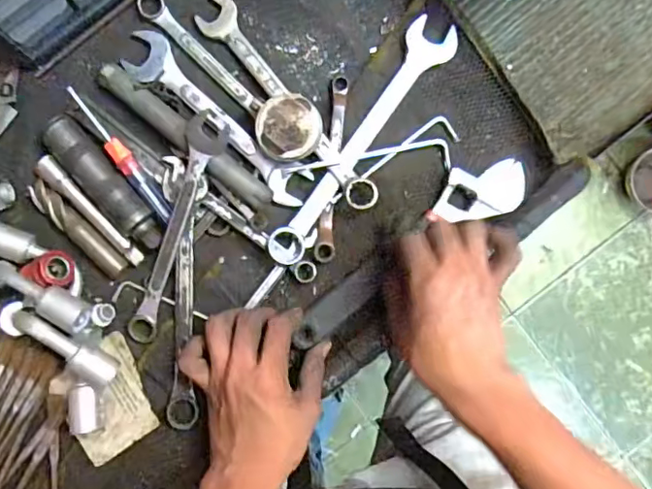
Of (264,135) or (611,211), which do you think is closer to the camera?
(264,135)

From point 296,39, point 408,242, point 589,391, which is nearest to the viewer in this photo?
point 408,242

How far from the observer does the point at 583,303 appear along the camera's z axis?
127.9 cm

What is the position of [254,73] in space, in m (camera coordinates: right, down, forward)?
(-0.062, -0.147, 0.470)

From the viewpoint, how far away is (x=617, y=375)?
1287 mm

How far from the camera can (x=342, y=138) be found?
1.568ft

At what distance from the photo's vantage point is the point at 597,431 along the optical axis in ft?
4.171

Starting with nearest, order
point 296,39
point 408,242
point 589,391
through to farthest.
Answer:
point 408,242, point 296,39, point 589,391

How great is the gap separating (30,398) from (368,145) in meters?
0.361

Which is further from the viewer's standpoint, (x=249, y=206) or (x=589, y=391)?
(x=589, y=391)

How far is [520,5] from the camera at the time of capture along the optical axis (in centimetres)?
50.2

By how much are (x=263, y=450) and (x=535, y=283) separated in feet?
3.251

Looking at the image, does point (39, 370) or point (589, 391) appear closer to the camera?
point (39, 370)

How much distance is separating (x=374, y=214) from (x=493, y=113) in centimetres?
13.7

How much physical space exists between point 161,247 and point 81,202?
7.9cm

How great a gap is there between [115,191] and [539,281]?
1044 millimetres

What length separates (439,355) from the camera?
1.342ft

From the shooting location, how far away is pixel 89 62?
1.509 ft

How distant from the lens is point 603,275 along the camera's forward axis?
1.290m

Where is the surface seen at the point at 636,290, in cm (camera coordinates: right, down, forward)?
(67.6, 10.0, 129.4)

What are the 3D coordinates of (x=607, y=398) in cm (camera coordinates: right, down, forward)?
(60.8, 33.4, 128.3)

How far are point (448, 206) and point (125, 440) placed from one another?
338 millimetres

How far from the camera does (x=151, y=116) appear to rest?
0.449 meters
